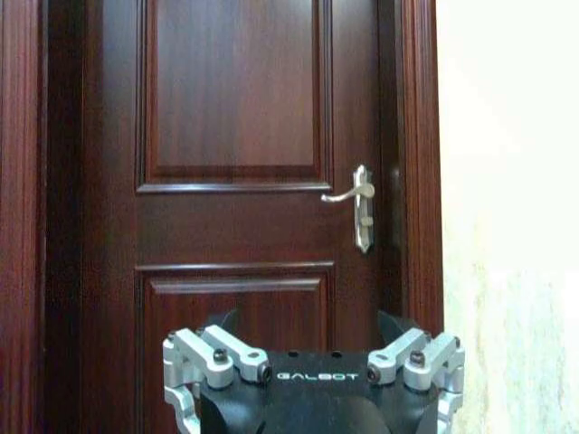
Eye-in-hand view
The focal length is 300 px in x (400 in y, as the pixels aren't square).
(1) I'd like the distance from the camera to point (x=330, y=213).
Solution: Around 26.8 inches.
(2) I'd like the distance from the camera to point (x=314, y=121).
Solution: Around 27.1 inches.
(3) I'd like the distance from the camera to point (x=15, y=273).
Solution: Around 21.4 inches.
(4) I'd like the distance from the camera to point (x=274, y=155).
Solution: Around 26.9 inches.
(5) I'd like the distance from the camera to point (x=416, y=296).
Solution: Around 22.3 inches.
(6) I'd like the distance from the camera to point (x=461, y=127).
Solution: Around 23.6 inches.
